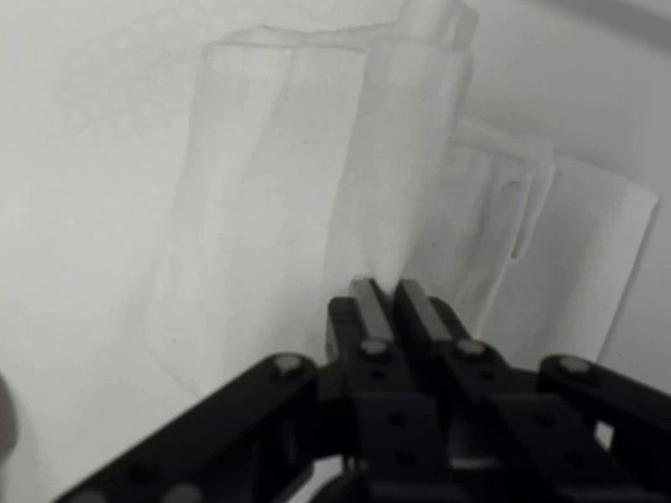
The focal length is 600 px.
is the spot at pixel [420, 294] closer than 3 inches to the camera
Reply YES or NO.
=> NO.
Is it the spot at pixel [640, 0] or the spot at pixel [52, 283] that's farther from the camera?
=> The spot at pixel [52, 283].
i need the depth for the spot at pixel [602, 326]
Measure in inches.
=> 11.5 inches.
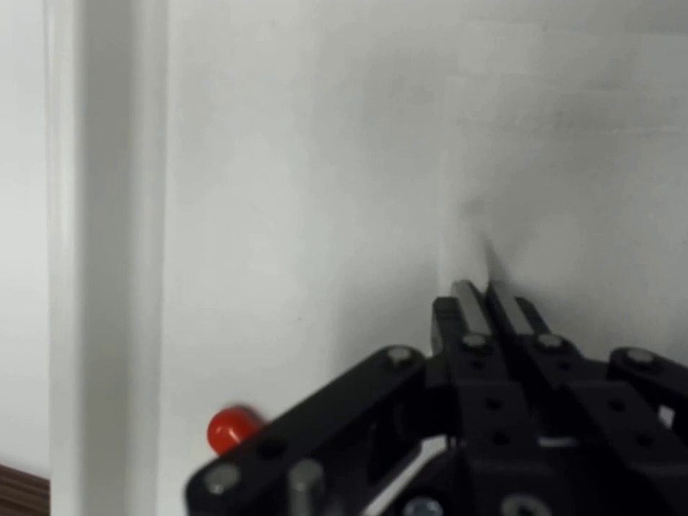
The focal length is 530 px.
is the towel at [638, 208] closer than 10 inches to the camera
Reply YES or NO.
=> YES.
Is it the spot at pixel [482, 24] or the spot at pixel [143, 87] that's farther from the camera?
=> The spot at pixel [143, 87].
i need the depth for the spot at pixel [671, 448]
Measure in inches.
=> 3.3 inches.
